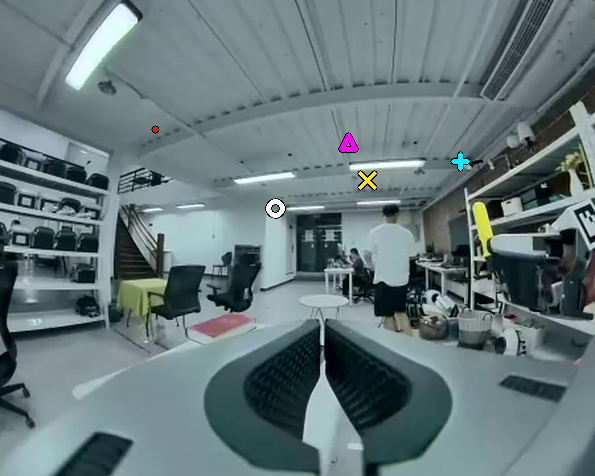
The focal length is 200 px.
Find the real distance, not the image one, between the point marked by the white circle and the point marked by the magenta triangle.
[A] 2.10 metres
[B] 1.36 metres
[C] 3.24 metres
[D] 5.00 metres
C
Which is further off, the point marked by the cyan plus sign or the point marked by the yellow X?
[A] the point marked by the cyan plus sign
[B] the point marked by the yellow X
B
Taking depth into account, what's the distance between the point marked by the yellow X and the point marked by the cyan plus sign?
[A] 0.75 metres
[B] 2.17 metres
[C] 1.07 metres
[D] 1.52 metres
B
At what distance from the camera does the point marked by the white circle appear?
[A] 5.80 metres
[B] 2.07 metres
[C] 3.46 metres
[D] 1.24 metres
A
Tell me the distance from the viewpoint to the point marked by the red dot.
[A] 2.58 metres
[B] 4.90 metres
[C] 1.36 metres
A
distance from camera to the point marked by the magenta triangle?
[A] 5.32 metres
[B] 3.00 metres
B
